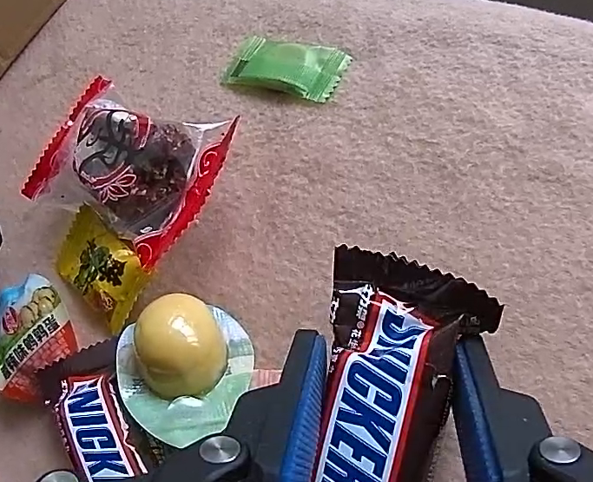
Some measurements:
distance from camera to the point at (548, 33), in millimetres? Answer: 170
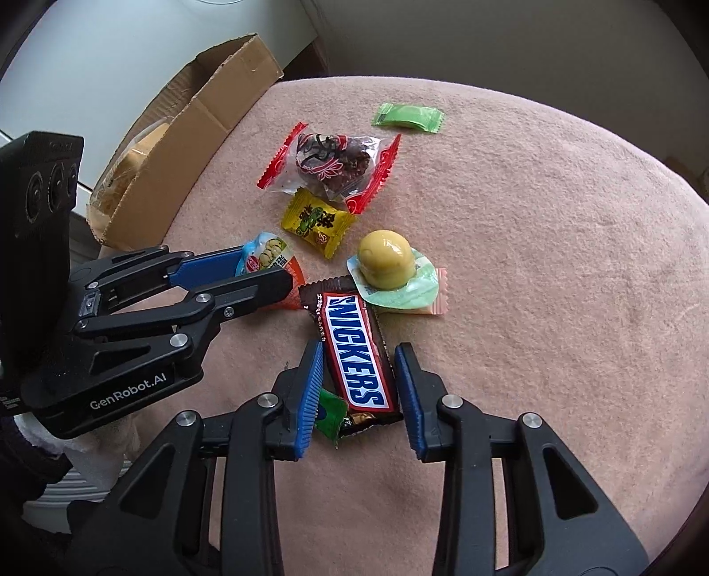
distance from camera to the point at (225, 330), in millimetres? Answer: 161
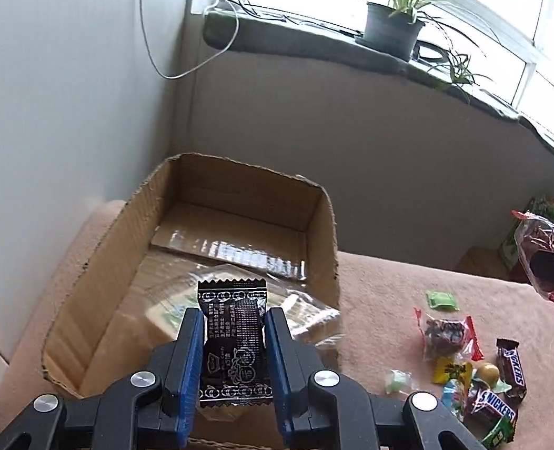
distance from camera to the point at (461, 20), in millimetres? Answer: 1147
